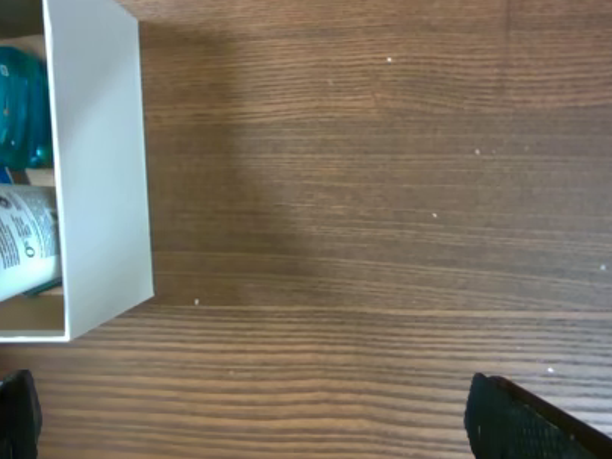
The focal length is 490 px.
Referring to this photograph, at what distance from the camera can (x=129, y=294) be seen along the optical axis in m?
0.288

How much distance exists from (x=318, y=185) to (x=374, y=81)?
0.237 ft

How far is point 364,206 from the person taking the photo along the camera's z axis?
0.309 metres

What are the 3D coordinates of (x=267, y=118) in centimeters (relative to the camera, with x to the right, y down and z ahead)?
(-2.5, -7.0, 30.9)

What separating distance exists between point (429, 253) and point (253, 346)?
12.6cm

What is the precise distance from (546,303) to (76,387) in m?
0.312

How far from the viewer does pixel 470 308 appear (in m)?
0.308

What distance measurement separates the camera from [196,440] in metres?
0.331

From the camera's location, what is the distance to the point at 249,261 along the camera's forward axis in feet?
1.042

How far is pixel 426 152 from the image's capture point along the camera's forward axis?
0.303 metres

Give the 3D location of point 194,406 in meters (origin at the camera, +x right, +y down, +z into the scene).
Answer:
(-0.075, 0.119, 0.329)

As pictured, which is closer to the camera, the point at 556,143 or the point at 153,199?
the point at 556,143

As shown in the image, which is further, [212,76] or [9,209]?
[212,76]

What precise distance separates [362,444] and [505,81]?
9.45 inches

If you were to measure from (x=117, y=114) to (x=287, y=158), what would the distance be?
0.106 metres

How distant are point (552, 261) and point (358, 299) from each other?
0.116 m

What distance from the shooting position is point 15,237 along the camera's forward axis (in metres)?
0.208

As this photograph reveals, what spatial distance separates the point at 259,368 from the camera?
12.70 inches

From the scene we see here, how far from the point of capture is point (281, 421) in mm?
324

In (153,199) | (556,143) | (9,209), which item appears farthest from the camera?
(153,199)

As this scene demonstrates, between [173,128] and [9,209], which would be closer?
[9,209]

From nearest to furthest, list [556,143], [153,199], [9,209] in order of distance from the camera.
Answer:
1. [9,209]
2. [556,143]
3. [153,199]

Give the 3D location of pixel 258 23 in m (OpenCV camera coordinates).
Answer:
(-0.030, -0.130, 0.305)
